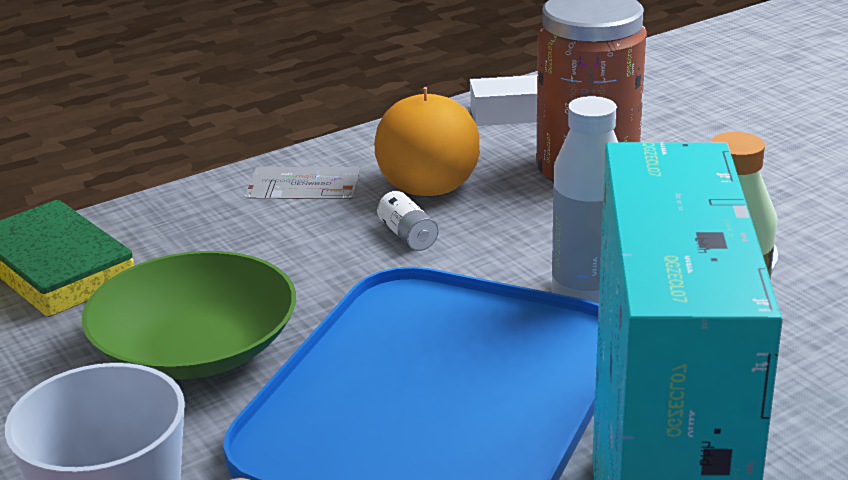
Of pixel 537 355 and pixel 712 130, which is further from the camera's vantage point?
pixel 712 130

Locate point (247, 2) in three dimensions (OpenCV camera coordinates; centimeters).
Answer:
(-50.8, -68.3, 384.6)

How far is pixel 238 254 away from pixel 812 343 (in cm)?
38.4

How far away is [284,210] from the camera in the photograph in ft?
3.40

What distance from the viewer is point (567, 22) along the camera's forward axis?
98.6 cm

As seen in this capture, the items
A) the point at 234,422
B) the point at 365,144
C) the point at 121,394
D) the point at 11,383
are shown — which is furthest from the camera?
the point at 365,144

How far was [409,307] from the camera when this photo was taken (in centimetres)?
90.4

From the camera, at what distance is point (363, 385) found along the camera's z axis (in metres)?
0.83

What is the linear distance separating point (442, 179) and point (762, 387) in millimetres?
499

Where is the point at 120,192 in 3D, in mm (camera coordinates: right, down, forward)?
(-645, -101, 2844)

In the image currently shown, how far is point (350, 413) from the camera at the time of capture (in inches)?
31.67

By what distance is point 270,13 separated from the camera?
3.76 meters

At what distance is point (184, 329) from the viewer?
0.89m

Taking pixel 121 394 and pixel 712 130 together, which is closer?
pixel 121 394

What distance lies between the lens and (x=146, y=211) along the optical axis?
40.97 inches

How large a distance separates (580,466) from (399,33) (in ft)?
9.59

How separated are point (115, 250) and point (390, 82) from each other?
94.84 inches

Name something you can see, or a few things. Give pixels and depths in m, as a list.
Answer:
- sponge (57, 257): 0.933 m
- card (303, 183): 1.072 m
